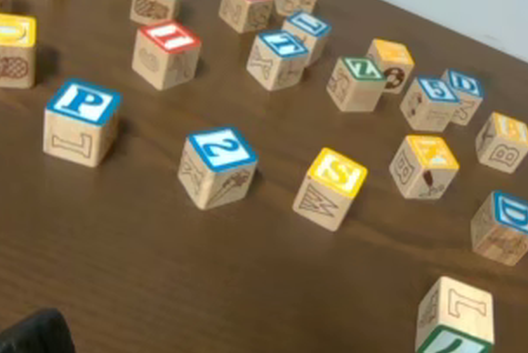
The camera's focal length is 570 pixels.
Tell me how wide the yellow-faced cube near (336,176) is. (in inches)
I'd put it at 1.1 in.

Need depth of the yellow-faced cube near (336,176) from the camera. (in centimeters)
Somewhere near 31.9 cm.

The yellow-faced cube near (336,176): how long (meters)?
About 0.041 m, I think.

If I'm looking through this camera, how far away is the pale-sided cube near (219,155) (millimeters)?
Somewhere near 299 mm.

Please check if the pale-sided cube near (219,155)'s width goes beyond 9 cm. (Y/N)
N.

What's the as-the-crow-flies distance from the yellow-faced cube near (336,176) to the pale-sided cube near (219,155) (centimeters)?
It comes to 6.6 cm.

